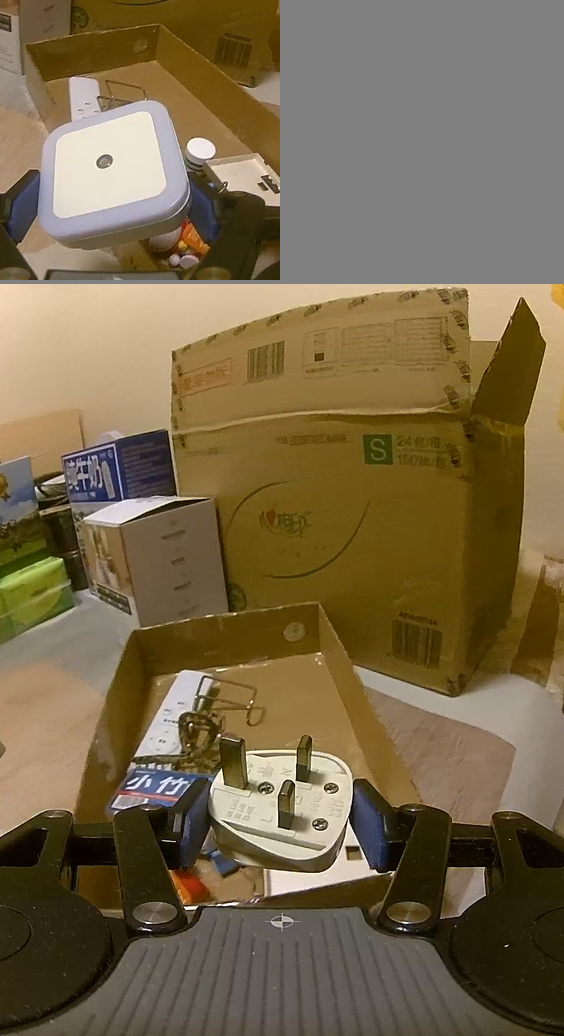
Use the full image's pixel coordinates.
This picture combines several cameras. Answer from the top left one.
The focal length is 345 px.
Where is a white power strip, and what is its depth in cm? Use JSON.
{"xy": [83, 100], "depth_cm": 41.2}
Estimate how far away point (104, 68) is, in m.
0.50
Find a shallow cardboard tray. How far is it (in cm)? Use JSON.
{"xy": [220, 83], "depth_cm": 41.5}
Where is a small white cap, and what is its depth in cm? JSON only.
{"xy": [200, 148], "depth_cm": 34.1}
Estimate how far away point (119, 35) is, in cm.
48.4
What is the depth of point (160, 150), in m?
0.13
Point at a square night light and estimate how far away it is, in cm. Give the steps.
Pixel: (112, 173)
Edges: (39, 198), (182, 158)
Size in pixels = sqrt((182 - 39)^2 + (198 - 158)^2) = 148 px
True size ≈ 5.9 cm
Distance = focal length * true size / size in pixels = 345 * 5.9 / 148 = 13.8 cm
